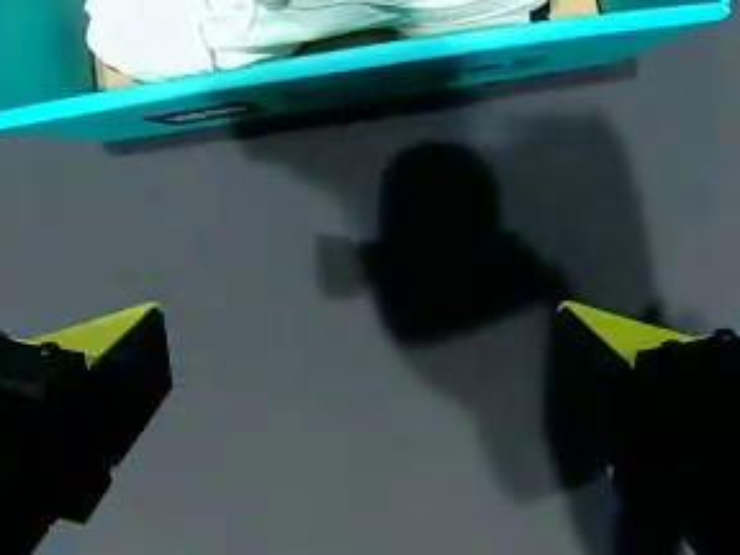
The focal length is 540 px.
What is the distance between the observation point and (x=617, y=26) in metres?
0.190

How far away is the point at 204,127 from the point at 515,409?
0.948ft

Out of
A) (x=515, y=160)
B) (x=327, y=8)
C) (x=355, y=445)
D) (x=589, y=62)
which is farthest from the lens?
(x=355, y=445)

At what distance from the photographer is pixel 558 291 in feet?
1.171

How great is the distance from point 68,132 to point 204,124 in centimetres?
8.9

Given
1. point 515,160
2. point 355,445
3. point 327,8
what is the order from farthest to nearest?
point 355,445
point 515,160
point 327,8

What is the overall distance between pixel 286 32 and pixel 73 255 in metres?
0.236

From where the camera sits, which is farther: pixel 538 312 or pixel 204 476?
pixel 204 476

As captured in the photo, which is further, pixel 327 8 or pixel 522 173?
pixel 522 173

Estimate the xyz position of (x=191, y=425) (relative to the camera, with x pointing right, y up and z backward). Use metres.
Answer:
(-0.129, -0.116, -0.383)

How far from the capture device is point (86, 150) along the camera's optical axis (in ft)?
1.119

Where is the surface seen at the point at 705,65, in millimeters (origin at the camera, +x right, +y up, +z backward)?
(248, 137, -322)

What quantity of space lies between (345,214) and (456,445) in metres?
0.186

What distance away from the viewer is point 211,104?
0.237 metres

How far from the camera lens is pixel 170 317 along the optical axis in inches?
14.37

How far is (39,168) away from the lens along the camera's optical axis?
0.345 metres

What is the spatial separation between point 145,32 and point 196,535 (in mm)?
386

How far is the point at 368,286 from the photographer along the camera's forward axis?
35.7 cm

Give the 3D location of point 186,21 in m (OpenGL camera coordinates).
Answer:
(-0.099, 0.131, -0.254)

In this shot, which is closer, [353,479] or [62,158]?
[62,158]

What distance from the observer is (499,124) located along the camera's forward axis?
333 mm

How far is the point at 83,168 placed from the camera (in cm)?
34.4

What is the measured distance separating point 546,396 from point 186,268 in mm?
265
